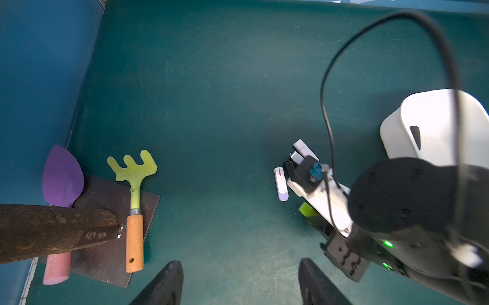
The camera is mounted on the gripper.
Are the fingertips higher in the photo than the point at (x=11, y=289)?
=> Yes.
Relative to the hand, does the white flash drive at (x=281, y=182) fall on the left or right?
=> Right.
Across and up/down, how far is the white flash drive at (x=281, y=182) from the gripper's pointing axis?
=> Right 70 mm / down 88 mm.
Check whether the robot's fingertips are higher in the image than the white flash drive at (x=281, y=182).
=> No.
